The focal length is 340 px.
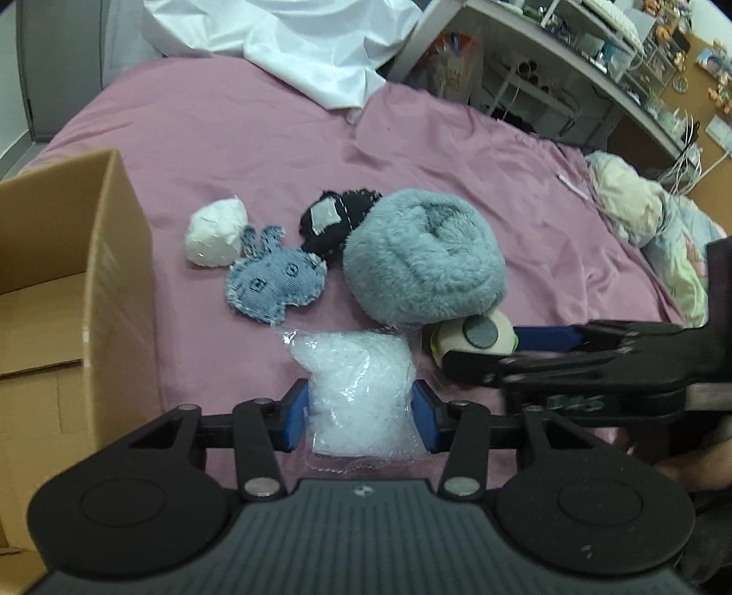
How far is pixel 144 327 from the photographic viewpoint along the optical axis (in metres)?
0.150

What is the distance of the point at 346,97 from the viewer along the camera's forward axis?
0.375 m

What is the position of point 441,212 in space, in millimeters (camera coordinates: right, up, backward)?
(45, 53, -185)

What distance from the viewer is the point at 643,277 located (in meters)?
0.383

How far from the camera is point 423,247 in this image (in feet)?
0.582

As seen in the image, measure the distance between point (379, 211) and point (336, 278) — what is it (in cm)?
6.7

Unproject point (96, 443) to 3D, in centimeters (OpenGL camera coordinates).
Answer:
(-7.8, -4.1, -7.1)

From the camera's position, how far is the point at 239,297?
0.658 ft

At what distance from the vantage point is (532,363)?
13.7 cm

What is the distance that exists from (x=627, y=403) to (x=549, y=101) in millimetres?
1029

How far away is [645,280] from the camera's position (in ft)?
1.251

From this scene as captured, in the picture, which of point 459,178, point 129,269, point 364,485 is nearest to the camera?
point 364,485

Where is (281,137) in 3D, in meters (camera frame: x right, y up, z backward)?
(-0.085, 0.177, -0.322)

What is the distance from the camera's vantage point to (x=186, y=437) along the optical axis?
0.074 meters

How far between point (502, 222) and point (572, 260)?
0.090 meters

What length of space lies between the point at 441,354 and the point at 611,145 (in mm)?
1403

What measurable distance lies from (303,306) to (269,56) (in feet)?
1.452

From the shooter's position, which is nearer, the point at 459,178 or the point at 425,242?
the point at 425,242

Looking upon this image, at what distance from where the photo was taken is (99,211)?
4.26 inches

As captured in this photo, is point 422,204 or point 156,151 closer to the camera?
point 422,204

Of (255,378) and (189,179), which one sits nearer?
(255,378)

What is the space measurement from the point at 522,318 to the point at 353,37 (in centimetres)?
60.6

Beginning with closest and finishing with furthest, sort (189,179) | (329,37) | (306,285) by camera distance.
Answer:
1. (306,285)
2. (189,179)
3. (329,37)
